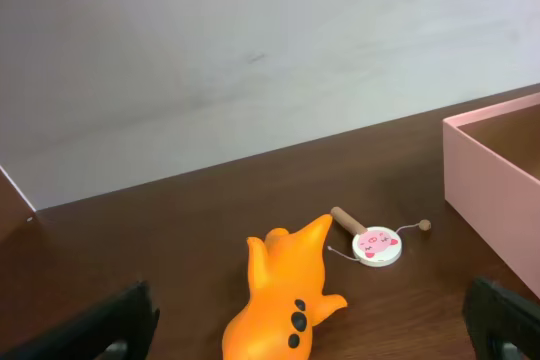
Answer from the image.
The side offset from the fingertips to the orange animal near (268,331) works out to 29 millimeters to the left.
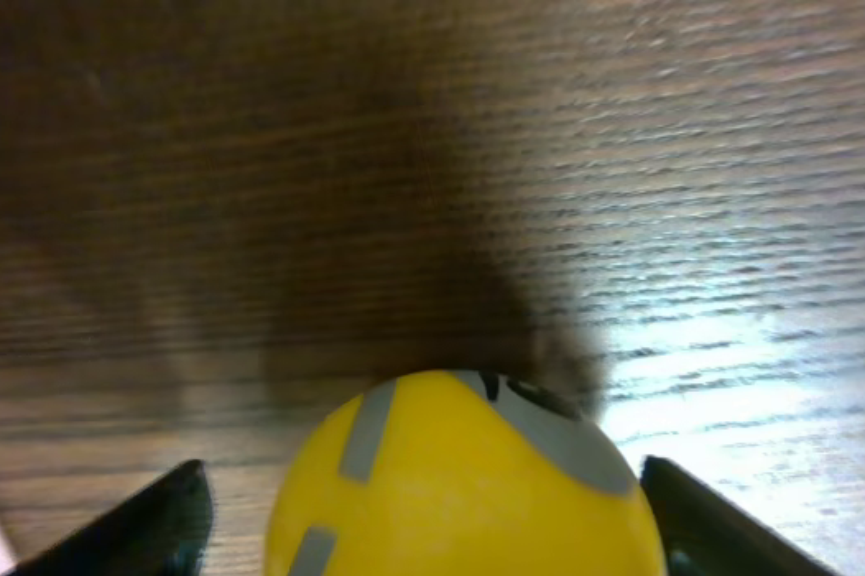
The side offset from the fingertips to the yellow toy near (457,491) works out to 6 millimeters to the right.
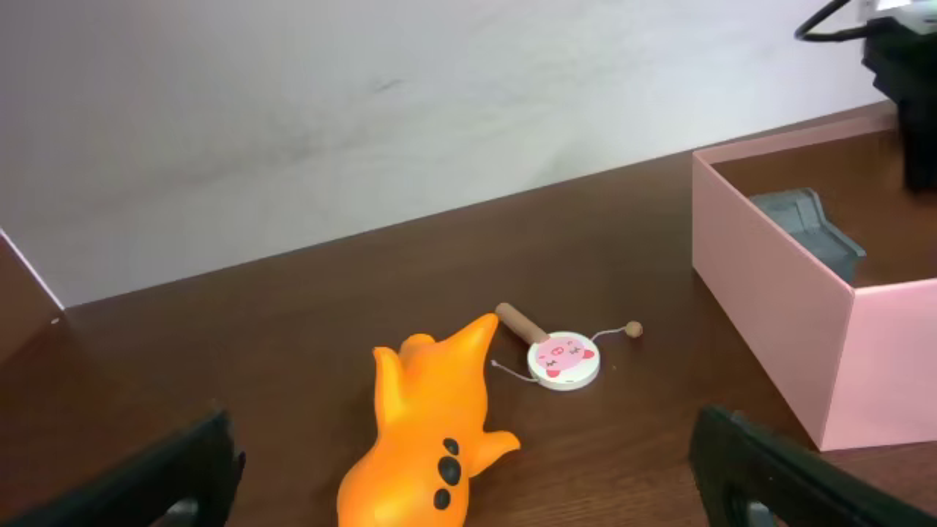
The side offset from the fingertips to the orange animal near (404,485) works out to 29 millimeters to the left.
